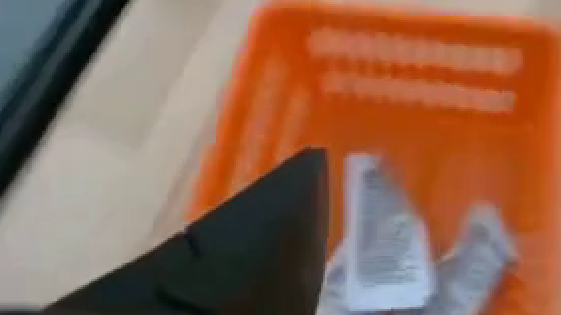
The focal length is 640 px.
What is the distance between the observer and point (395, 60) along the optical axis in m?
0.23

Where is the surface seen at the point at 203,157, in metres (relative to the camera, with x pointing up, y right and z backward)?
(0.001, -0.030, -0.278)

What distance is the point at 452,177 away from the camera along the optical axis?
9.59 inches

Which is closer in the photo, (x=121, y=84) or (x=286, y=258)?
(x=286, y=258)

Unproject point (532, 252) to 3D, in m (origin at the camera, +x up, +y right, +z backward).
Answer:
(-0.032, 0.082, -0.204)

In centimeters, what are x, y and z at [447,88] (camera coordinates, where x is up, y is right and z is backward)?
(2.6, 6.3, -23.7)

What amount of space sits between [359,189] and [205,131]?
75 millimetres

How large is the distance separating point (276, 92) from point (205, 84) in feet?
0.20

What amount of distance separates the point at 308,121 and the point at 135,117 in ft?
0.26

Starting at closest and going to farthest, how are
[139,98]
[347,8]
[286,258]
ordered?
1. [286,258]
2. [347,8]
3. [139,98]

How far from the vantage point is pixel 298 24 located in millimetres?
230

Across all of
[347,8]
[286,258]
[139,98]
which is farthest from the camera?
[139,98]

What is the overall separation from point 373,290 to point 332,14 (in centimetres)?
9.7

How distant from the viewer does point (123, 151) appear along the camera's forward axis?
289 mm

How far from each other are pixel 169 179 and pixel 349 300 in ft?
0.31

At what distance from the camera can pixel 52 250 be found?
0.919ft

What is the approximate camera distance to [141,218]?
0.28m

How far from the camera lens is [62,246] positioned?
28.0cm

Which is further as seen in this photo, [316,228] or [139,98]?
[139,98]

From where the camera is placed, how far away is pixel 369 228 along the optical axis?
0.780 ft

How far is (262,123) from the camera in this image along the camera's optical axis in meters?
0.23

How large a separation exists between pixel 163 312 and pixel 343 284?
0.569ft
